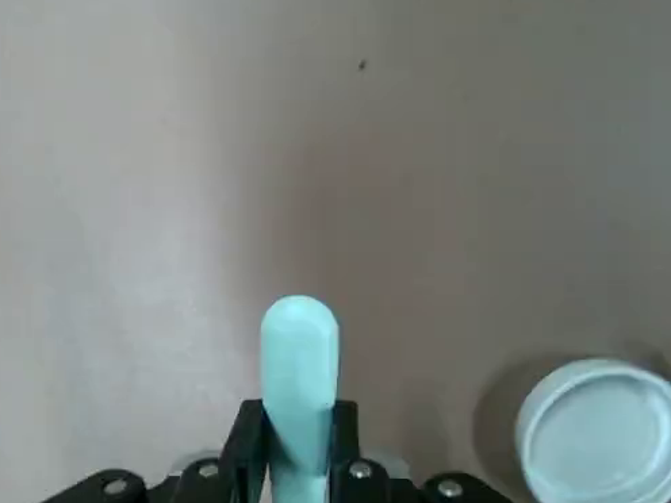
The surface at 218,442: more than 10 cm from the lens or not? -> yes
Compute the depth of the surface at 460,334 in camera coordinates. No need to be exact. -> about 27 cm
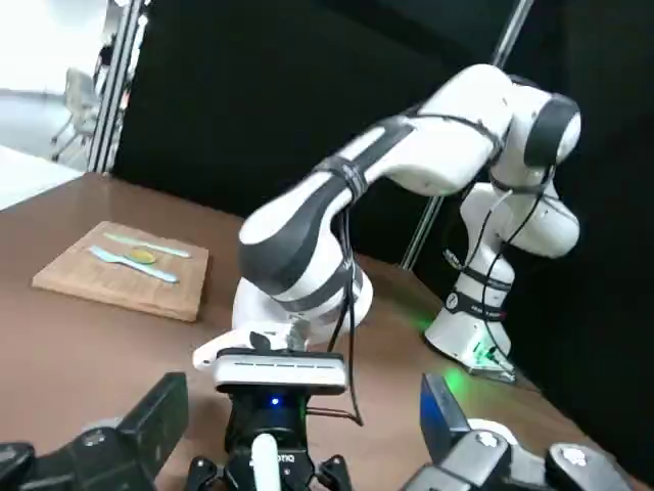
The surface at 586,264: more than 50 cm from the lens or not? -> yes
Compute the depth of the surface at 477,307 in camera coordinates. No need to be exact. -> about 85 cm
